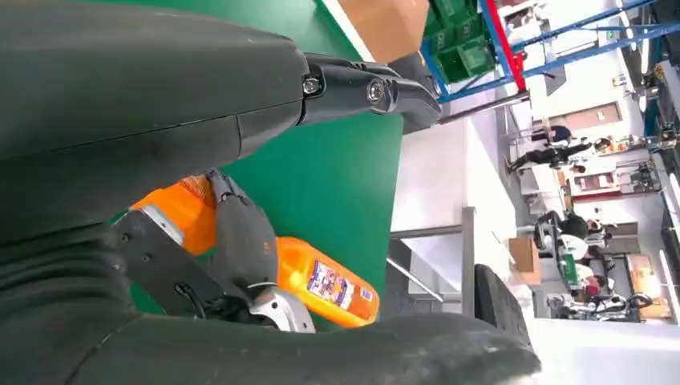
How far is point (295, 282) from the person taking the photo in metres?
0.468

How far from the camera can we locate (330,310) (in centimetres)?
51.9
